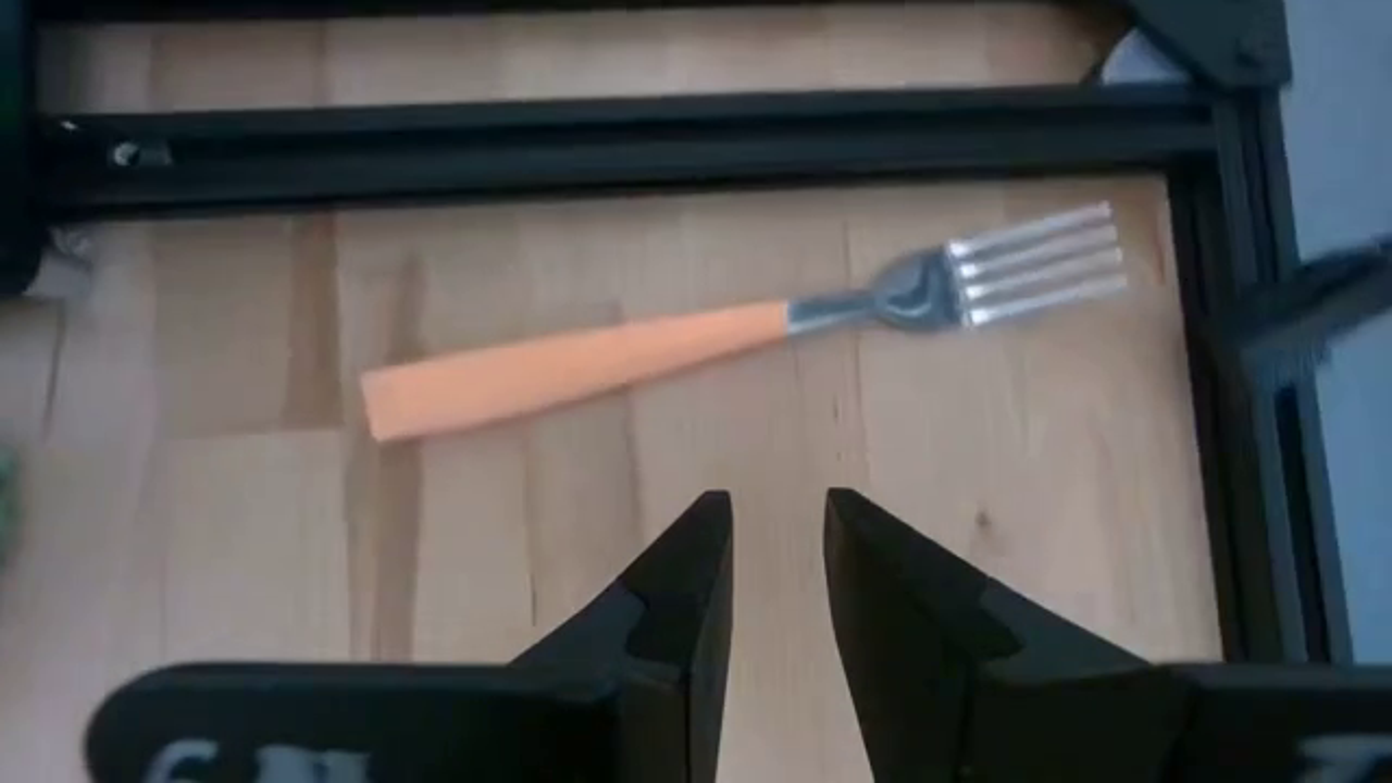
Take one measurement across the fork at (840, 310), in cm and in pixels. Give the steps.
Real size ≈ 21.5 cm
Edges: (367, 419), (1118, 247)
Size in the image = sqrt((1118 - 367)^2 + (419 - 247)^2) = 770 px
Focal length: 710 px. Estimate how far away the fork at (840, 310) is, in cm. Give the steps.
Distance from the camera = focal length * real size / size in the image = 710 * 21.5 / 770 = 19.8 cm
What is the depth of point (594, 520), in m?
0.191
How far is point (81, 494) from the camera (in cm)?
18.3
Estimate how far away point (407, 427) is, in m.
0.181
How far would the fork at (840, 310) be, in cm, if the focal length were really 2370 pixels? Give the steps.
Distance from the camera = focal length * real size / size in the image = 2370 * 21.5 / 770 = 66.2 cm
